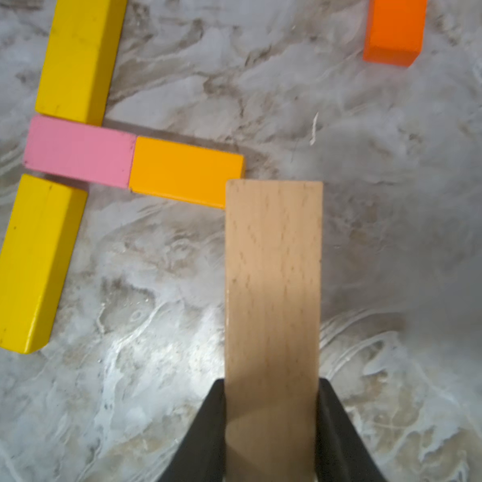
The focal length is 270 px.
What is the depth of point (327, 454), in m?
0.074
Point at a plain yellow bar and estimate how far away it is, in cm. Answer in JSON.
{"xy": [86, 29], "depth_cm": 14.8}
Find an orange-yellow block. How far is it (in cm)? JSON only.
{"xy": [177, 171], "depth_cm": 14.8}
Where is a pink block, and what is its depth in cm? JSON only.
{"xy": [70, 149], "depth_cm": 14.8}
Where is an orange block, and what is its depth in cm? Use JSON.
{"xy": [396, 17], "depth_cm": 14.8}
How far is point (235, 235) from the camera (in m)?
0.080
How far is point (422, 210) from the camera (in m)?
0.162
